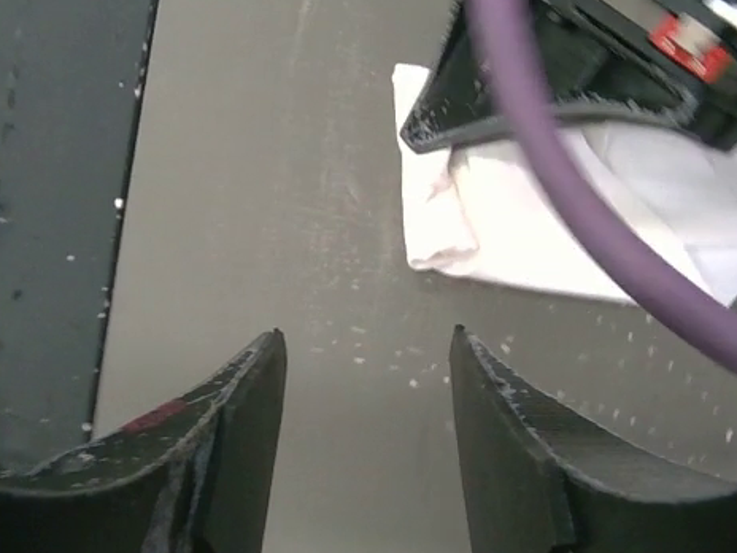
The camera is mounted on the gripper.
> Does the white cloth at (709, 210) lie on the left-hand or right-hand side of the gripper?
Right, no doubt.
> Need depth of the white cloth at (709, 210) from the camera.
It's roughly 25.7 centimeters from the lens.
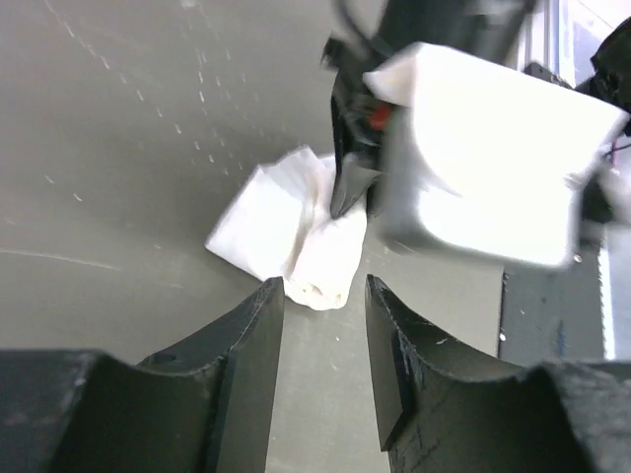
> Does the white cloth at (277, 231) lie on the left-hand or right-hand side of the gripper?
Left, no doubt.
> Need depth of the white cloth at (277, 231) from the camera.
It's roughly 23.0 centimeters from the lens.
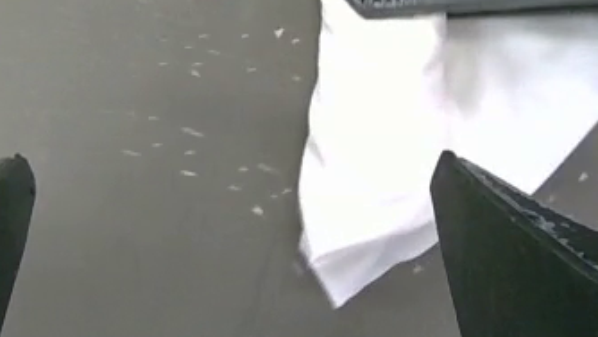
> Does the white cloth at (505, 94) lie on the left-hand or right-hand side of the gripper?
Right, no doubt.
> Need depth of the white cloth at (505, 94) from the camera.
It's roughly 22.0 centimeters from the lens.
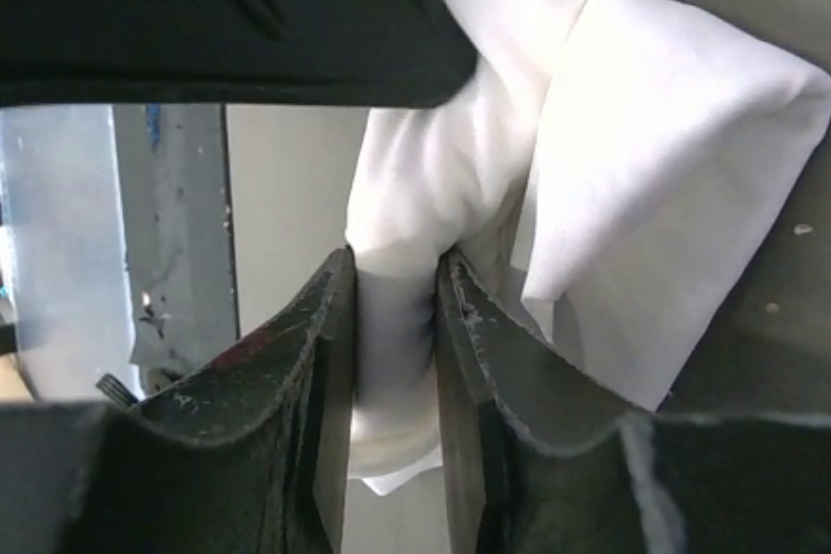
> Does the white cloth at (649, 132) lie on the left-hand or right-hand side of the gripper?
Right, no doubt.
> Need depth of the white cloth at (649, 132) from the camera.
It's roughly 10.5 centimeters from the lens.
